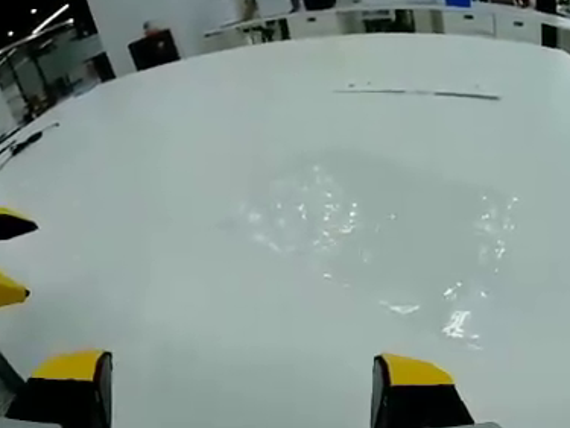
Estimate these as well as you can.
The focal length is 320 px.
<question>I want the one farther from the camera, the table at pixel (133, 193) or the bag at pixel (389, 231).</question>
<answer>the table</answer>
<question>Which has the lower depth value, the strip at pixel (415, 93) or point (357, 339)?</question>
<answer>point (357, 339)</answer>
<question>What's the z-distance of point (193, 333) from the camera?</question>
<answer>21.2 cm</answer>
<question>What's the distance from my viewpoint to point (148, 108)?</question>
<answer>71.7 cm</answer>
<question>Tell me if point (196, 201) is beyond 20 cm from the camera. True or false?</question>
<answer>true</answer>
<question>Report the depth value at point (281, 333).</question>
<answer>20.3 cm</answer>
